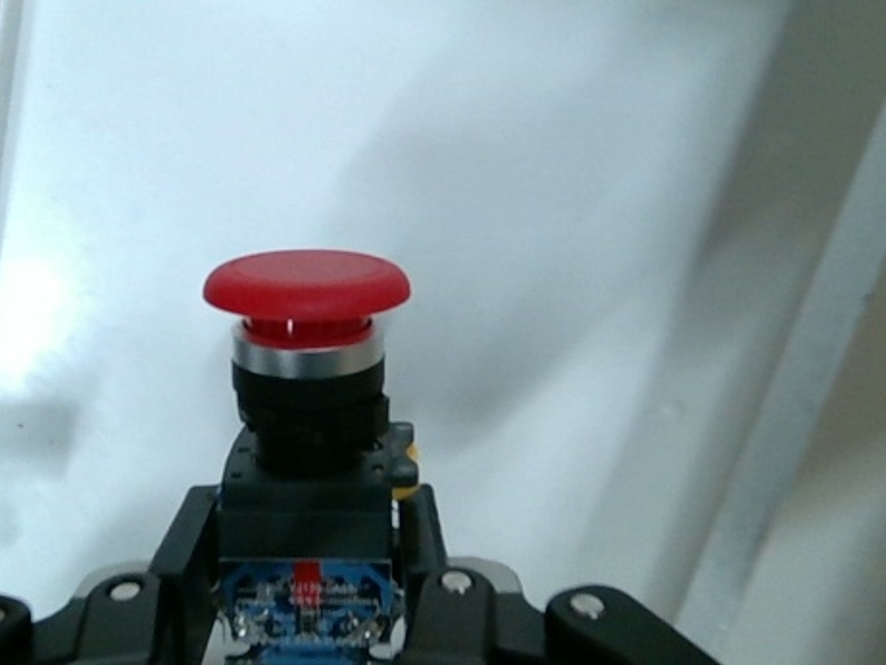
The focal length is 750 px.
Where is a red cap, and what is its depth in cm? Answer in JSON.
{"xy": [300, 298], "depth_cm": 13.9}
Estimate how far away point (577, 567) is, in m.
0.28
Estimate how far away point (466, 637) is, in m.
0.10
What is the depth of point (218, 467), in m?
0.28
